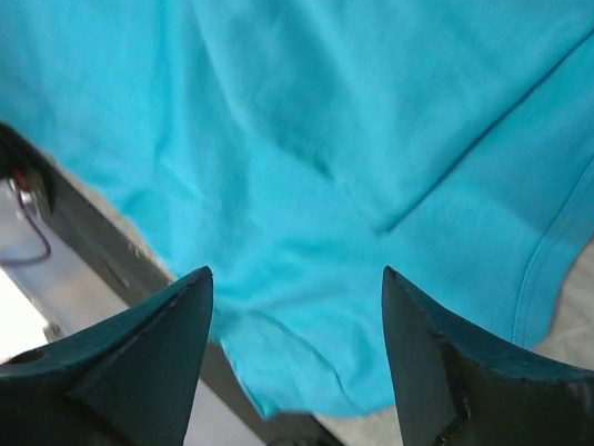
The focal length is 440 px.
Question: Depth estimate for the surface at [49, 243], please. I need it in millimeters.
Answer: 634 millimeters

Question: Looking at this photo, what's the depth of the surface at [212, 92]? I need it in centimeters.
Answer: 25.4 centimeters

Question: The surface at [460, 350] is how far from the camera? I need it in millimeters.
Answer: 77 millimeters

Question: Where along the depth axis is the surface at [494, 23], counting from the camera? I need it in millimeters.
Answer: 141 millimeters

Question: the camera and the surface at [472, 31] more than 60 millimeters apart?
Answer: Yes

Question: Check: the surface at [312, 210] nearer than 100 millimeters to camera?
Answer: No

